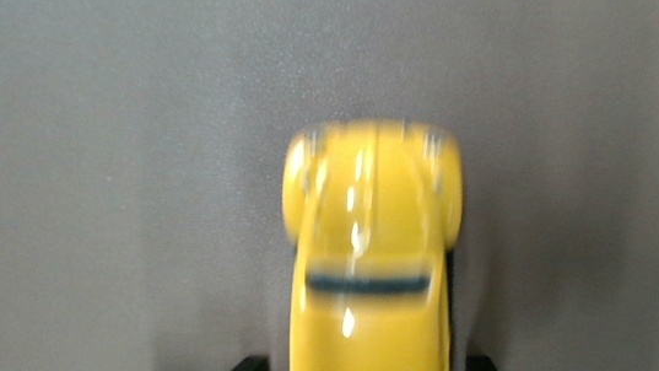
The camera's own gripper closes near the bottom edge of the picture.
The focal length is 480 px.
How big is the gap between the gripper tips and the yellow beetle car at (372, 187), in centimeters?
7.9
